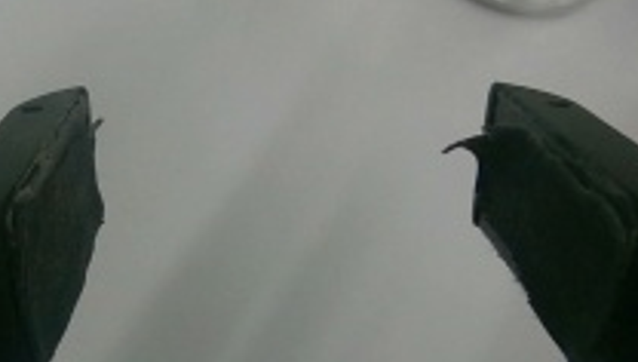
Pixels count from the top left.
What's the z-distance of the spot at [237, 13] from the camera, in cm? It's roughly 20.6 cm from the lens.
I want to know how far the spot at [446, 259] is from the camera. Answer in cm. The depth is 19.4 cm.
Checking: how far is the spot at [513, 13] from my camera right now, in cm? Somewhere near 22.4 cm.
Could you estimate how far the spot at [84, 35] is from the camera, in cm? I'd estimate 19.4 cm.
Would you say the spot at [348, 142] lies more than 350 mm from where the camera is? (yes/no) No
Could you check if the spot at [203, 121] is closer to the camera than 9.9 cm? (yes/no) No
